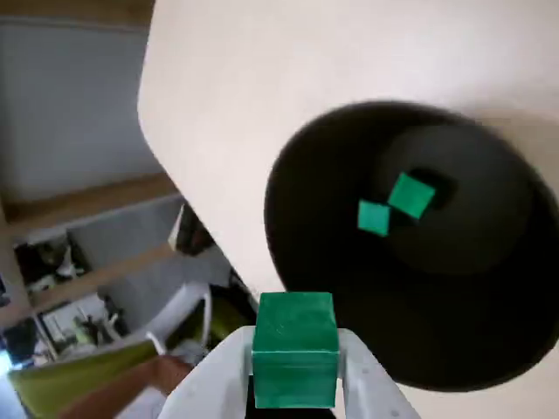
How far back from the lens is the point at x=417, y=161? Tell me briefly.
From the lens, the point at x=417, y=161 is about 0.190 metres away.
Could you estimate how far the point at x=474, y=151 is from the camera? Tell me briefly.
The camera sees the point at x=474, y=151 at a depth of 0.169 metres.
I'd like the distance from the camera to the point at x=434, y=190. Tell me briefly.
The point at x=434, y=190 is at a depth of 0.175 metres.
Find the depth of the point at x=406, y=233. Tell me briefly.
From where the picture was taken, the point at x=406, y=233 is about 0.207 metres away.
